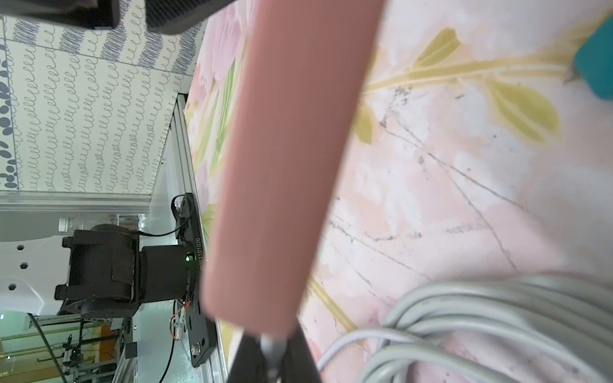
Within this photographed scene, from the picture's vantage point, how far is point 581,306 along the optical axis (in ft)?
0.34

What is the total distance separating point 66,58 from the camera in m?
0.45

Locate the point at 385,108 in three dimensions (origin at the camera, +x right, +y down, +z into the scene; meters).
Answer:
(0.040, -0.041, 0.171)

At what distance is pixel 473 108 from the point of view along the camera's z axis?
135mm

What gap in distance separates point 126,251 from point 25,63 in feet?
1.11

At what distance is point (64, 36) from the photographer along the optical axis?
0.42 m

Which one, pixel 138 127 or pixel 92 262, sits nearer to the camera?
pixel 92 262

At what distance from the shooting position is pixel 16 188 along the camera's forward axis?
588 millimetres

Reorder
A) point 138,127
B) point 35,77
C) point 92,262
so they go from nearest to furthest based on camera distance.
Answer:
point 92,262 < point 35,77 < point 138,127

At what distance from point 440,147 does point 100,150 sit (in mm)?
656

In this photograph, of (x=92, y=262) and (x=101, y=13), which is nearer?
(x=101, y=13)

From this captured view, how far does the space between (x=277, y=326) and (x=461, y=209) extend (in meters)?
0.12

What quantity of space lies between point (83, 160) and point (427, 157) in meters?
0.68

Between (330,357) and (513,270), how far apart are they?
0.384 ft

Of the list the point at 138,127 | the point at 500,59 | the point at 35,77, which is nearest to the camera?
the point at 500,59

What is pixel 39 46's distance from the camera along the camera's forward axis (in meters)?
0.42

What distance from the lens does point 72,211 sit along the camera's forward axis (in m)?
0.67

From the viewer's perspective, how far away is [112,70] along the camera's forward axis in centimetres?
48.7

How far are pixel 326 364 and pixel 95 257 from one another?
0.892 ft

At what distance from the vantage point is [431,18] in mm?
149

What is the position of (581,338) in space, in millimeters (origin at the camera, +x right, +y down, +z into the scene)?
(71, 35, 99)

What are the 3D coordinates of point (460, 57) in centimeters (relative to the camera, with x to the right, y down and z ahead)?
(6.4, -5.3, 13.9)

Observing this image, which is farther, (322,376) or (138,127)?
(138,127)
